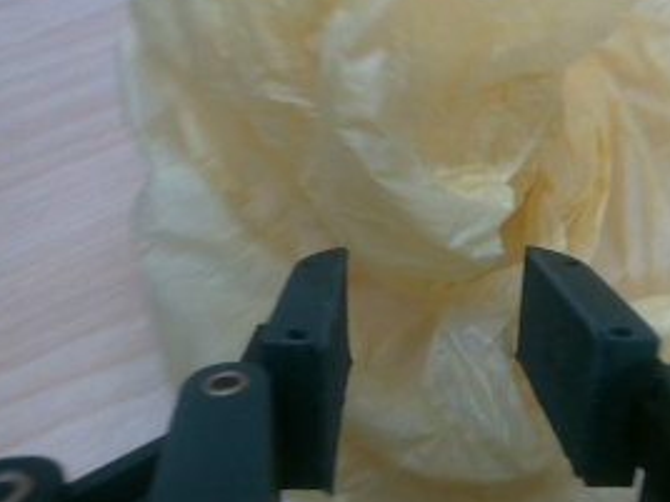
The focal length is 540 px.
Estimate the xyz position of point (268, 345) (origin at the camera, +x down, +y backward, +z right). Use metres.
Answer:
(0.013, -0.074, -0.009)

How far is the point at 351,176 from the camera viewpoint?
105 mm

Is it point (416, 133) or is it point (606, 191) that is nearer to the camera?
point (416, 133)

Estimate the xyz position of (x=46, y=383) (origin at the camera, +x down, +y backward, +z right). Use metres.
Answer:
(0.041, -0.175, -0.089)

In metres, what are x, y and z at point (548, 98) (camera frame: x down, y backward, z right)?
(-0.033, -0.113, 0.046)

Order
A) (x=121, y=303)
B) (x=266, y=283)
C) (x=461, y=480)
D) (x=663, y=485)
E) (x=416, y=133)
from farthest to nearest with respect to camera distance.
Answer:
(x=121, y=303)
(x=266, y=283)
(x=461, y=480)
(x=416, y=133)
(x=663, y=485)

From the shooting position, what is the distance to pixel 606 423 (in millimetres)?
73

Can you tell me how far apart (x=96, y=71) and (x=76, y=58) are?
0.57 inches

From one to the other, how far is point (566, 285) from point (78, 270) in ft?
0.544

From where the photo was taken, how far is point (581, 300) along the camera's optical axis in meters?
0.080

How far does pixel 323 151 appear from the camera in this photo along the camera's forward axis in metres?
0.111

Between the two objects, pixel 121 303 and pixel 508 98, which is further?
pixel 121 303

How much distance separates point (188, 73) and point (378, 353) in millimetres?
94

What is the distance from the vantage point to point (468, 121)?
4.27 inches

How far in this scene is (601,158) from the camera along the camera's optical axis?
0.177 meters

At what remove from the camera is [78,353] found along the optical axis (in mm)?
178

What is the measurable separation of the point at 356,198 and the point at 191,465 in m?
0.066

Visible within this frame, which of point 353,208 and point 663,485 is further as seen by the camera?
point 353,208

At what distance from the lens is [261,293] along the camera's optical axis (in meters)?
0.165

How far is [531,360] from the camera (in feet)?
0.322

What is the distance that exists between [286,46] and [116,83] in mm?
147

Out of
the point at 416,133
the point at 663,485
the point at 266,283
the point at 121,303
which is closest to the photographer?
the point at 663,485
